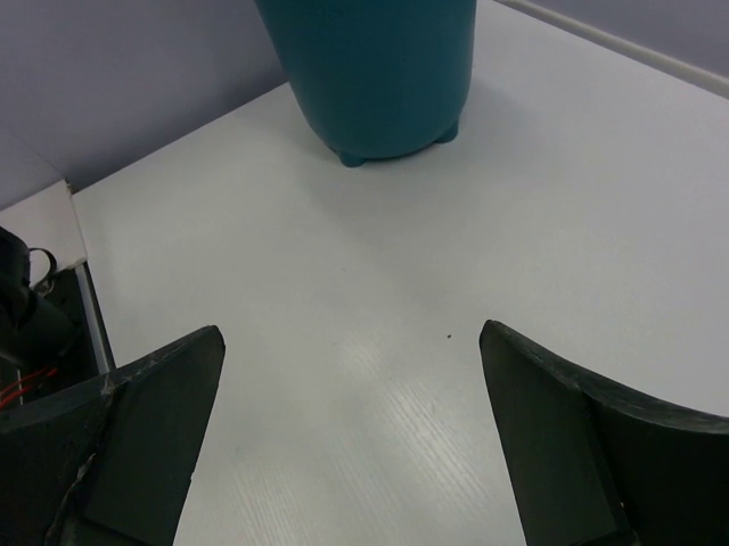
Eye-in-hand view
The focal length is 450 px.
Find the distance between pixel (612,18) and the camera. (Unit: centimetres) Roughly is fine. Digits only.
60
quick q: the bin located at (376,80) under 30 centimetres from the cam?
Nope.
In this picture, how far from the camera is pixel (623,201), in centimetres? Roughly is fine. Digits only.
43
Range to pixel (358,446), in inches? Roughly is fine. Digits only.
14
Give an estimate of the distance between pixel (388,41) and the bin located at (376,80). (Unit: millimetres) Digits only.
40
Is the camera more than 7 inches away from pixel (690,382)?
Yep.
